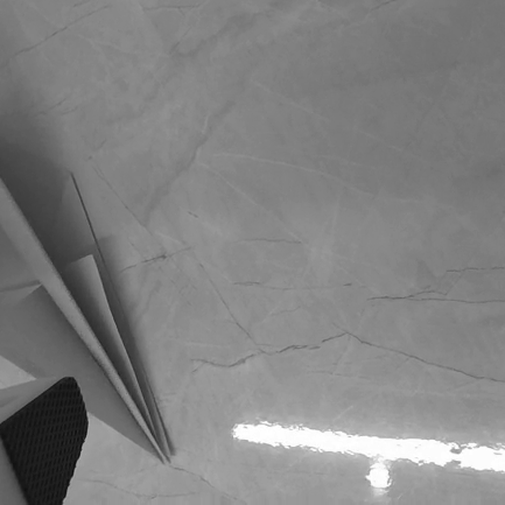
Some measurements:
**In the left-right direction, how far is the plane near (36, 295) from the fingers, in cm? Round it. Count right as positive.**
-13

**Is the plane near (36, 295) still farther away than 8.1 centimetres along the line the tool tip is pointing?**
yes

